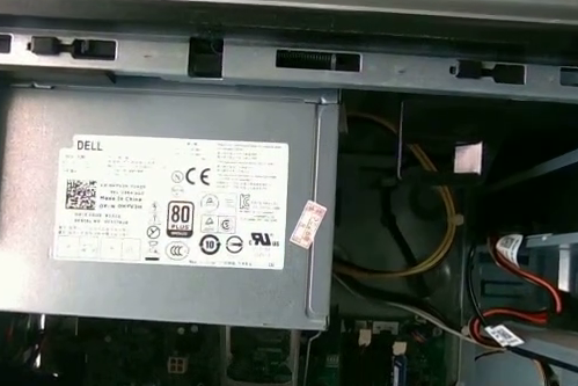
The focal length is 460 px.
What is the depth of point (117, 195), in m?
0.15
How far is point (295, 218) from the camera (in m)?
0.15
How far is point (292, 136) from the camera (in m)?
0.15
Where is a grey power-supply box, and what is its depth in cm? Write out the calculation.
Pixel: (144, 199)
Opposite edges: (122, 318), (137, 82)
Span in the image = √((137 − 122)² + (318 − 82)²) = 236 px
Real span ≈ 8.0 cm
Depth = focal length × real span / span in the image = 460 × 8.0 / 236 = 15.6 cm
